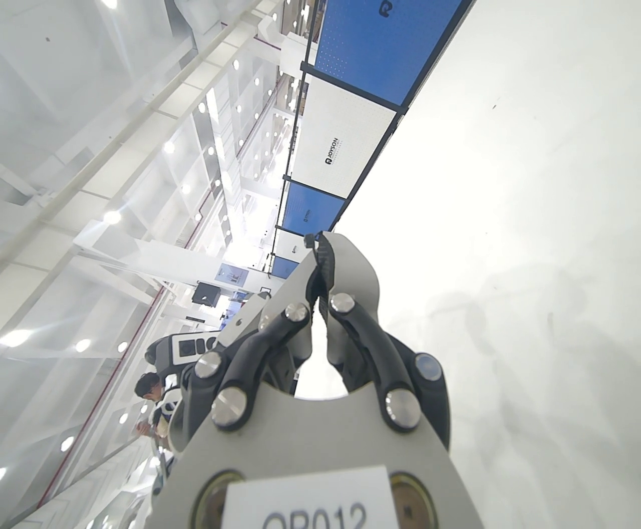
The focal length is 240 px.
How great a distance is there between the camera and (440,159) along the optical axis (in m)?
0.248

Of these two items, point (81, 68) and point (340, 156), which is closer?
point (340, 156)

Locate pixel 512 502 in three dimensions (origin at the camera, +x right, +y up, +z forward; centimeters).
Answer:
(8.3, -10.9, 9.8)

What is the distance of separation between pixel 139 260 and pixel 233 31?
704.2cm

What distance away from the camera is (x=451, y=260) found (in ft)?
0.605

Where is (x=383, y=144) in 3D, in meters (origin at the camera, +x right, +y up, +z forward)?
(0.673, 1.238, 2.524)

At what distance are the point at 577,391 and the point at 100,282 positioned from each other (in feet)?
26.557

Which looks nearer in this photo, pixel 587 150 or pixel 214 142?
pixel 587 150

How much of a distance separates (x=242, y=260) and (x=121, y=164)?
3.708 m

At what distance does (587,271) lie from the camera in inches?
3.93

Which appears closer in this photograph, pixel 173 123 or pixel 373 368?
pixel 373 368

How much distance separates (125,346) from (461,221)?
8960mm

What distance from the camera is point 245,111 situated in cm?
726.6

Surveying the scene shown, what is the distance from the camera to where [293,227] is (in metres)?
4.119

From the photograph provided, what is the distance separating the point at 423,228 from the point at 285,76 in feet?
31.656

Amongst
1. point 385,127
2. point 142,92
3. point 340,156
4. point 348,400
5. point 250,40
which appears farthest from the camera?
point 250,40

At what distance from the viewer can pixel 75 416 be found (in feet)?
17.821

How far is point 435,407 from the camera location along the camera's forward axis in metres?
0.065

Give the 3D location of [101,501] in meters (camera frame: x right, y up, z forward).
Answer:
(-5.524, -6.085, 5.373)

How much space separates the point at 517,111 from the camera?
166 millimetres

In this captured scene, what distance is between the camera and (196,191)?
277.19 inches

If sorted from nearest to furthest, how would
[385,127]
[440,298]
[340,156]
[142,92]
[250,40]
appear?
1. [440,298]
2. [385,127]
3. [340,156]
4. [142,92]
5. [250,40]

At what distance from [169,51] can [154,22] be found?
23.29 inches
